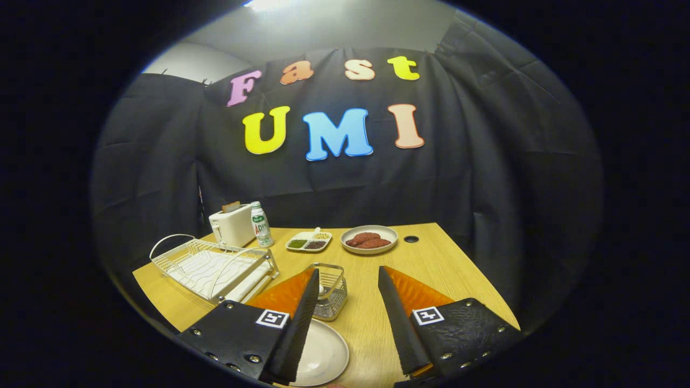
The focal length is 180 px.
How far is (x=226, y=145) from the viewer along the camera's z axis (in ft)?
2.672

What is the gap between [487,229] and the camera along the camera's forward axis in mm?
651

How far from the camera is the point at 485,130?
609mm

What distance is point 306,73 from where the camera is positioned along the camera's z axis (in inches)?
29.09

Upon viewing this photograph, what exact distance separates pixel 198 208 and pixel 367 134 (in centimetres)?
116.9

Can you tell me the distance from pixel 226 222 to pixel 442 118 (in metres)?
1.134

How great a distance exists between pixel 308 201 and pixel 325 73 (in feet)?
2.805

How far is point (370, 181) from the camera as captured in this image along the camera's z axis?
865 millimetres

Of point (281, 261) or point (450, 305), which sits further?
point (281, 261)

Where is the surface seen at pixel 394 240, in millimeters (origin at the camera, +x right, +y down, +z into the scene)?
(150, 152, 567)

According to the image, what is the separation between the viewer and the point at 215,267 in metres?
0.408

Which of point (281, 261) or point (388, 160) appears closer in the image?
point (281, 261)

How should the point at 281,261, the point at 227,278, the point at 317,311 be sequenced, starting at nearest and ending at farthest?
the point at 317,311 → the point at 227,278 → the point at 281,261

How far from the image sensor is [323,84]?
2.488 ft

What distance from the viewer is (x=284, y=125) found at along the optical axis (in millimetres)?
806

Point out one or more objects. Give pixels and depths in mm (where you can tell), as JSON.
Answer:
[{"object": "white round plate", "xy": [322, 353]}, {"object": "small wire basket", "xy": [330, 291]}, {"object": "wooden table", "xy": [431, 269], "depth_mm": 392}, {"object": "small bottle", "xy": [261, 223], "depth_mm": 580}, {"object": "white wire dish rack", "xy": [213, 267]}, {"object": "white toaster", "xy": [232, 223], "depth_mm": 537}]

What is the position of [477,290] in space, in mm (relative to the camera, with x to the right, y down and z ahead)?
(288, 230, 266)

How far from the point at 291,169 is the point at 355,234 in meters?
0.498
